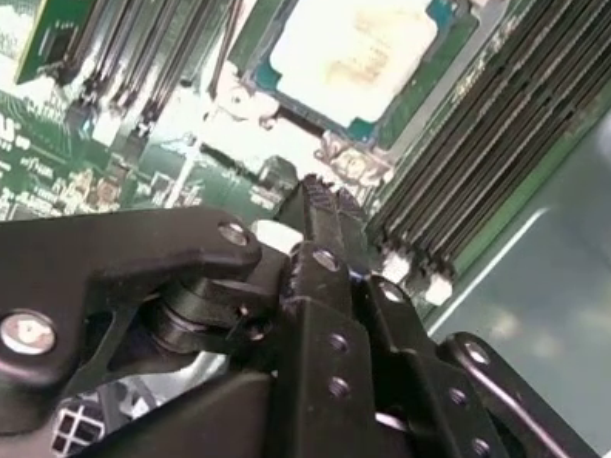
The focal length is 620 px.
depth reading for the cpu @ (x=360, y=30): 195 millimeters
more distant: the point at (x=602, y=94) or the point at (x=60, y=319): the point at (x=602, y=94)
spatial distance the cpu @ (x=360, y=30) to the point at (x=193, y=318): 124 millimeters
